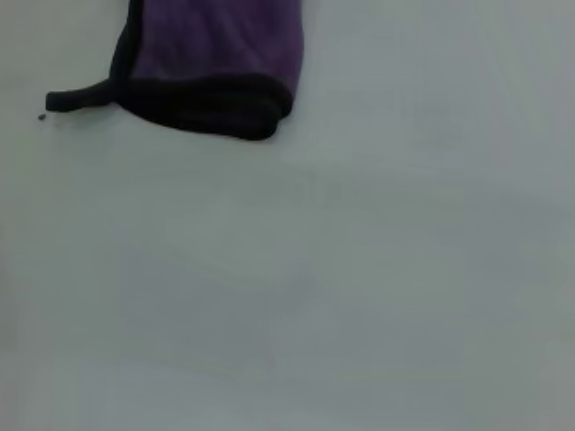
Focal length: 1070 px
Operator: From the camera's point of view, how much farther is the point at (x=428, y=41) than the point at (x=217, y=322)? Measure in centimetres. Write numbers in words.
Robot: Nine centimetres
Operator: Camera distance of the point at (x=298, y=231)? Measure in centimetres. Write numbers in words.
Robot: Fifty-four centimetres
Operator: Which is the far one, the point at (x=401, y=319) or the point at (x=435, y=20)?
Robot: The point at (x=435, y=20)
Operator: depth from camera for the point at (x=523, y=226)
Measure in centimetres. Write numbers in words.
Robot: Fifty-four centimetres
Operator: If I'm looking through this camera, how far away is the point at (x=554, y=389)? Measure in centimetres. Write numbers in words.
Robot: Fifty centimetres
